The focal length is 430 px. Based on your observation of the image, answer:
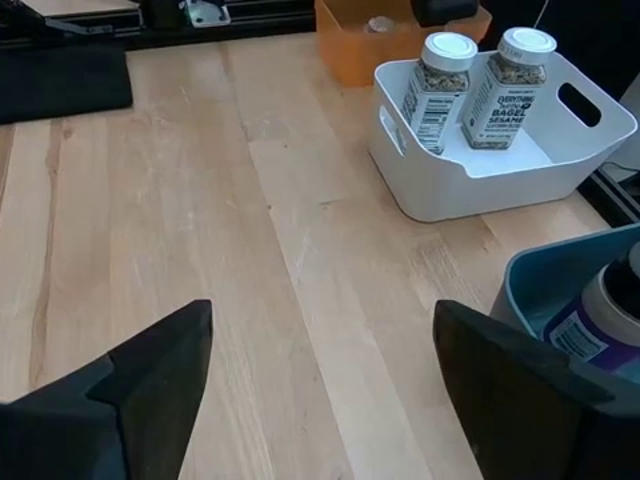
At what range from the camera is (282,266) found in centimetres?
35.4

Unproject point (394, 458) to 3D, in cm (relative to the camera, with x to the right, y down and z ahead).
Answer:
(4.6, 13.7, 27.4)

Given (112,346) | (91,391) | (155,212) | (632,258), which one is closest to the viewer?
(91,391)

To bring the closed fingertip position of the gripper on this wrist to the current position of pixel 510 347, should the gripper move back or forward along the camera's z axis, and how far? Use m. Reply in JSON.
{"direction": "back", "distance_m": 0.030}

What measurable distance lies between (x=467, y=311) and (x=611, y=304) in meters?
0.202

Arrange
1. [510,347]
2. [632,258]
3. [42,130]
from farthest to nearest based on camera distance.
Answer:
[42,130], [632,258], [510,347]

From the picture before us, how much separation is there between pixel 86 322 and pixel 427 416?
0.825ft

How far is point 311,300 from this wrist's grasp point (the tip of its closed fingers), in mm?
230

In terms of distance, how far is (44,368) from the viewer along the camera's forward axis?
0.283 meters

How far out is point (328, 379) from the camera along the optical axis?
30.0cm

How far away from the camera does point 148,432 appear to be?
6.7 cm

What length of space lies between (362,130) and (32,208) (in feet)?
1.090

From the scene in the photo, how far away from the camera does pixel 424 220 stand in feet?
1.294

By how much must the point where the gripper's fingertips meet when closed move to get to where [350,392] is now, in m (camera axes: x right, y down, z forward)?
(0.019, 0.085, 0.187)

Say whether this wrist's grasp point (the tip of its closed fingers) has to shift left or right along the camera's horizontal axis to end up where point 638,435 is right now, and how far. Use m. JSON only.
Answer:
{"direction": "right", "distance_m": 0.036}

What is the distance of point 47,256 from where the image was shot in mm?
337

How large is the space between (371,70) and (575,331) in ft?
1.191

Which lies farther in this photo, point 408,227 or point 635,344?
point 408,227

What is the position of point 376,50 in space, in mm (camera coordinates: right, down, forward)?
(64, -218, 502)

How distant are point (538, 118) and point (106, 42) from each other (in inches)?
19.96

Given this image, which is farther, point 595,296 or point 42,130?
point 42,130

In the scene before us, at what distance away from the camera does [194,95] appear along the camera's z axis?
486 mm

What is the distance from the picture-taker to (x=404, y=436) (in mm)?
283

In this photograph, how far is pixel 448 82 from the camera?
38.2cm

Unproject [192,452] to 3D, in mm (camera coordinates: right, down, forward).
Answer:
(-80, 133, 262)

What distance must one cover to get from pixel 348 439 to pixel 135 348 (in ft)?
0.776

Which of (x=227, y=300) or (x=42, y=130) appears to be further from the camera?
(x=42, y=130)
